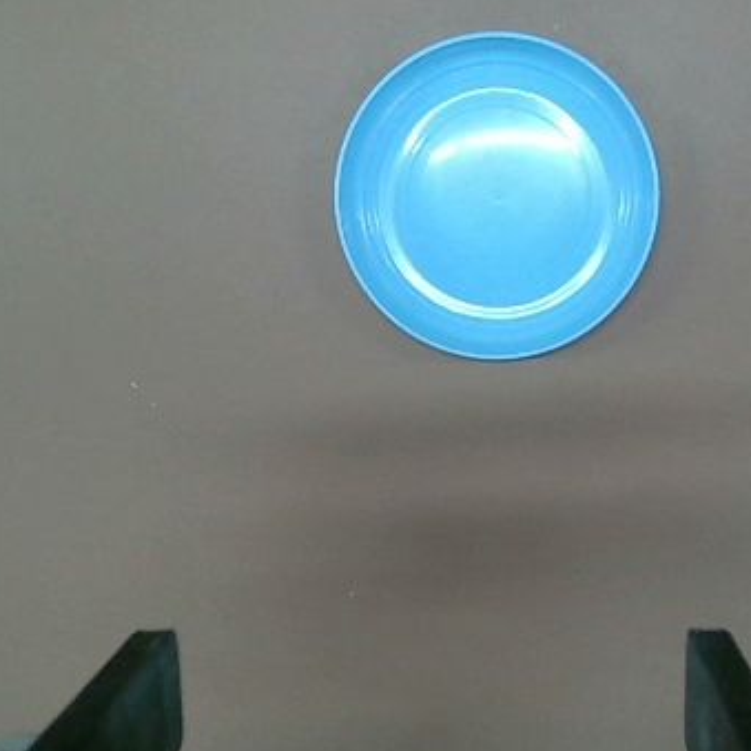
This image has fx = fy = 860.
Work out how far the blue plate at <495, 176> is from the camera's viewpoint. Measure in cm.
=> 53.6 cm.
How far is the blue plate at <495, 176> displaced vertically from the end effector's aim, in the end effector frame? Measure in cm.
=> 12.1 cm up.
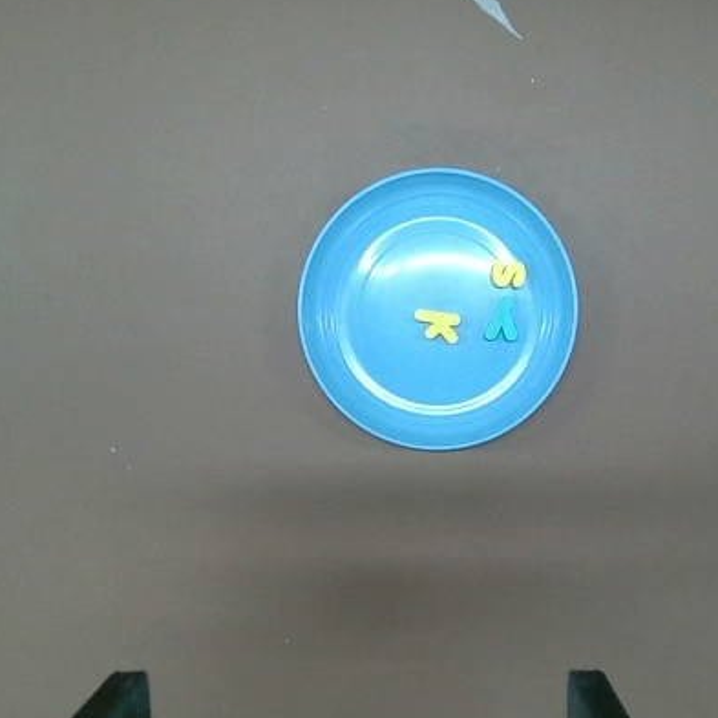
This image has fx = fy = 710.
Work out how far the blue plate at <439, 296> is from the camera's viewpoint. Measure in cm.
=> 51.5 cm.
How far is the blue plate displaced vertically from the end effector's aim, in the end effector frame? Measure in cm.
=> 12.0 cm up.
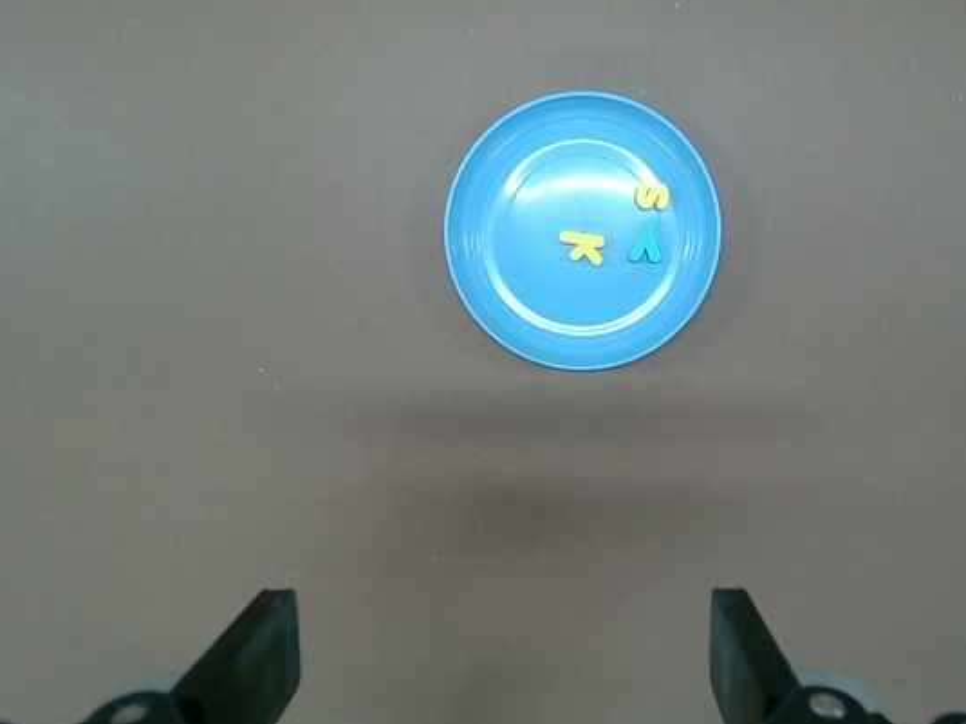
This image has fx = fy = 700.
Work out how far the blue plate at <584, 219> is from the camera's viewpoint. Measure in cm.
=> 51.5 cm.
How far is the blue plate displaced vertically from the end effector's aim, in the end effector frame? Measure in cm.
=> 12.0 cm up.
